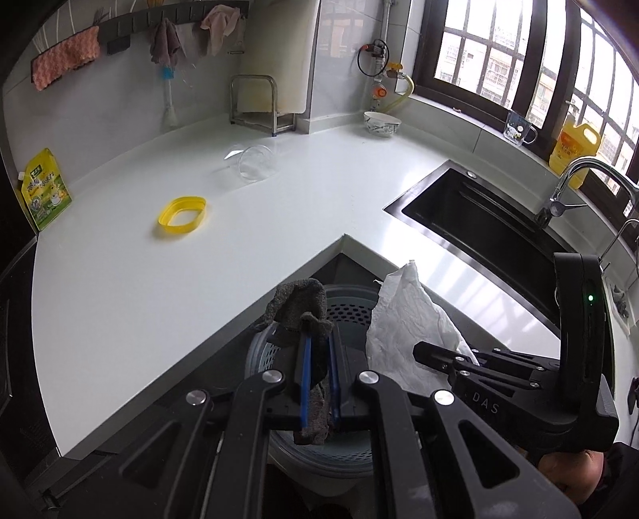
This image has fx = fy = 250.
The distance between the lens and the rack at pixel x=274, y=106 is 50.7 centimetres.
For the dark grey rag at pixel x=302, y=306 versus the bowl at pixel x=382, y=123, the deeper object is the bowl.
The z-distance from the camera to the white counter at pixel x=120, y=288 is 23.7 centimetres.
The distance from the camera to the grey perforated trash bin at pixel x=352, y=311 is 39.1 centimetres.
